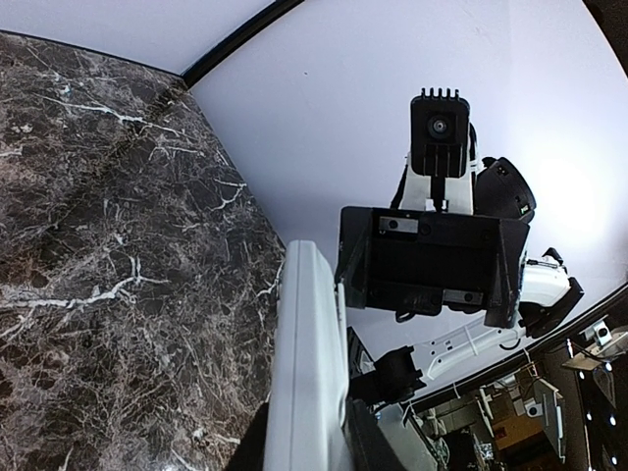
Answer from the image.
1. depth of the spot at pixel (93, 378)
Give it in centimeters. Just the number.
22.2
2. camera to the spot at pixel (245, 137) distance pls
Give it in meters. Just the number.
0.756
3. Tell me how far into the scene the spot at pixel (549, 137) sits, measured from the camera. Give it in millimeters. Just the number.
583
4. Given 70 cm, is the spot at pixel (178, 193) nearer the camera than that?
Yes
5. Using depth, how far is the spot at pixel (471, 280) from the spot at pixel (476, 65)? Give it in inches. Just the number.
24.1
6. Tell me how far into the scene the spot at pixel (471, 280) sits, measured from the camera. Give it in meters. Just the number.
0.204
